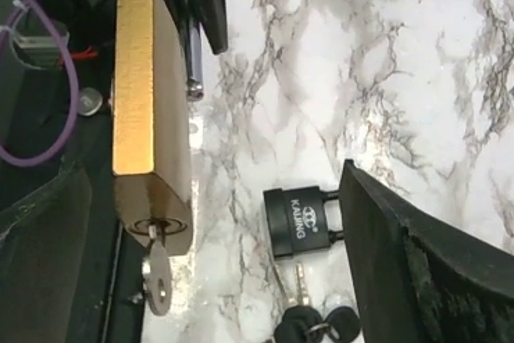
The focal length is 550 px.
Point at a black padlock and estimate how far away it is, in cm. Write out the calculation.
Position in the image: (295, 213)
Edges: (299, 189), (308, 251)
Apparent size = √((308 − 299)² + (251 − 189)²) = 63 px
True size ≈ 5.0 cm
Depth = focal length × true size / apparent size = 550 × 5.0 / 63 = 43.7 cm
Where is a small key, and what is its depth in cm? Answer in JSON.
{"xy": [345, 325], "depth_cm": 42.0}
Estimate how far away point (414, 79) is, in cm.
50.7
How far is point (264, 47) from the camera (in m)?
0.543
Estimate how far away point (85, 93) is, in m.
0.538
